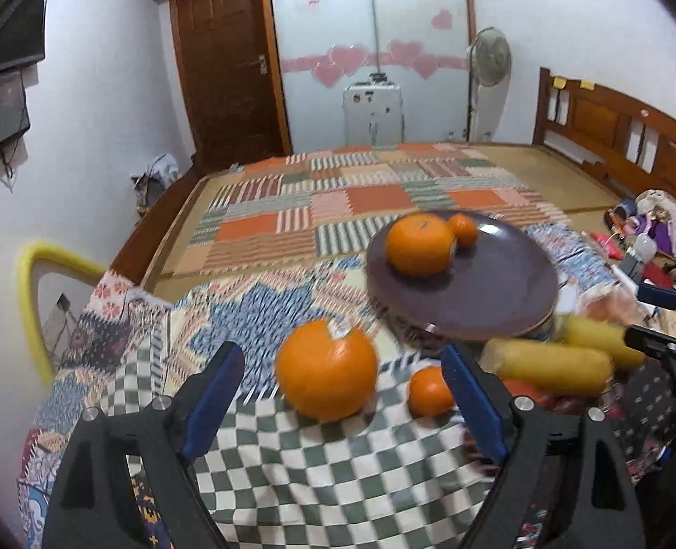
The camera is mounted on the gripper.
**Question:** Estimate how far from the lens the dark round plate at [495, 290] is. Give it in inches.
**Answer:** roughly 9.4 in

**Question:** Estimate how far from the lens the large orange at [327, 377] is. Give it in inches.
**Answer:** roughly 6.0 in

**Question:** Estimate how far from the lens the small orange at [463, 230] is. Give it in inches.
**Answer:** roughly 10.8 in

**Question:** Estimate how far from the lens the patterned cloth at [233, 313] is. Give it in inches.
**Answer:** roughly 10.7 in

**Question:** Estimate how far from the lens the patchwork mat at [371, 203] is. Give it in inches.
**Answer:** roughly 31.6 in

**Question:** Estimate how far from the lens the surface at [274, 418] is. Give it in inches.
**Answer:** roughly 7.2 in

